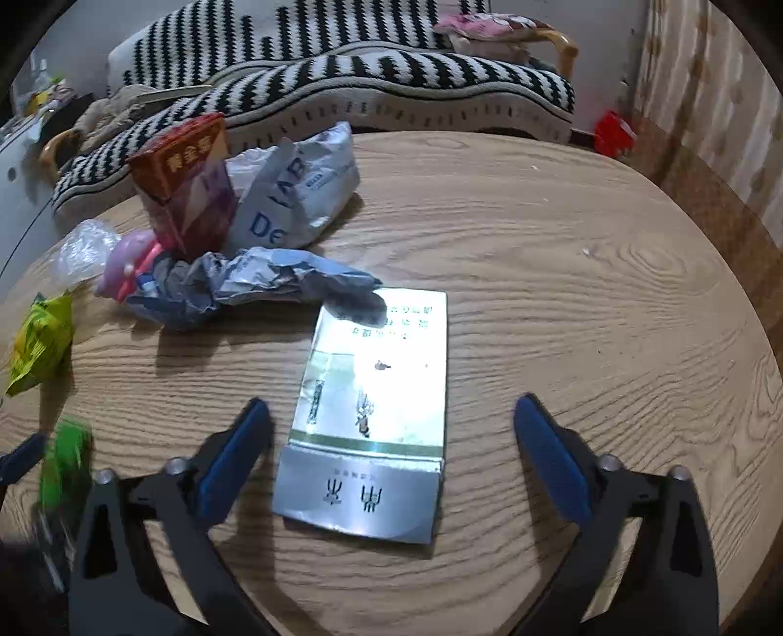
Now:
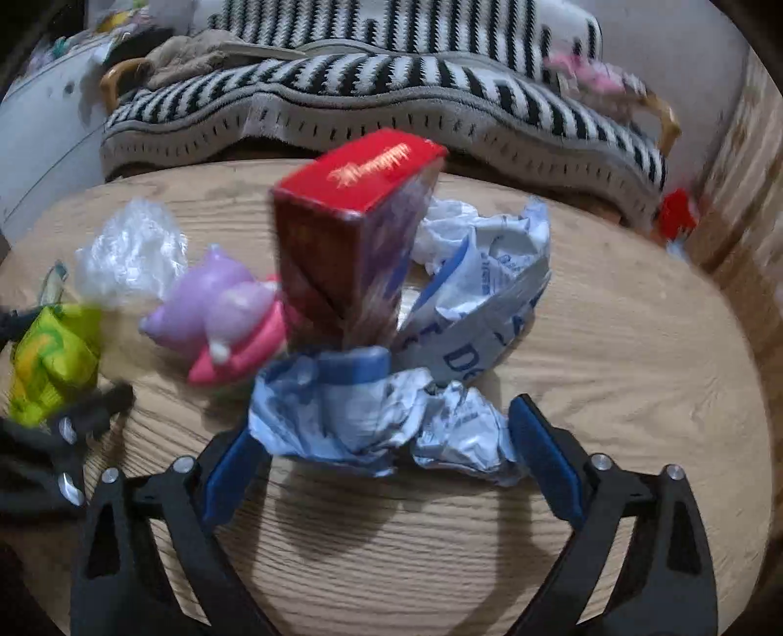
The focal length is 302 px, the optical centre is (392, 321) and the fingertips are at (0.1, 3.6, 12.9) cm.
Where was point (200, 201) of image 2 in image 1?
[133, 217]
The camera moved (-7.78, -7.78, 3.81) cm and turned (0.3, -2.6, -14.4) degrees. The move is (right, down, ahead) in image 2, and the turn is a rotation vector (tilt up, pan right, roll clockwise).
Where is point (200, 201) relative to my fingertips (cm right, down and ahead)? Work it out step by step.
In image 1: (133, 217)
Lens distortion: too large to triangulate
Depth ≈ 20.0 cm
Right of the camera ≈ -16.1 cm
Down from the camera ≈ -10.0 cm
From the fingertips = (right, down, depth) − fingertips = (-16.1, -10.0, 20.0) − (0.1, 3.6, 12.9) = (-16.2, -13.6, 7.1) cm
Between the fingers? no
